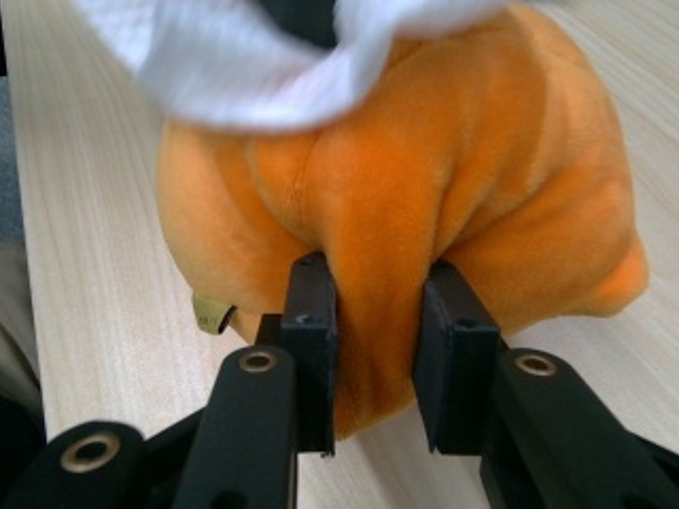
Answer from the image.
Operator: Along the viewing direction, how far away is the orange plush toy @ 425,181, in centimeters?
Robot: 8.1 centimeters.
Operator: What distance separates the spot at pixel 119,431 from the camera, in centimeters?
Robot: 5.9 centimeters.
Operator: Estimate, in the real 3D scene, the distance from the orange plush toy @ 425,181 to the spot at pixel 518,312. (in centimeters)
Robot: 4.1 centimeters.
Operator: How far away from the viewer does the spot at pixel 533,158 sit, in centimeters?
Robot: 8.5 centimeters.
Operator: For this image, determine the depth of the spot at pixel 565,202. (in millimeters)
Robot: 91 millimeters.
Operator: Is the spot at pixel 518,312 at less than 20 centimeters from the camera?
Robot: Yes.
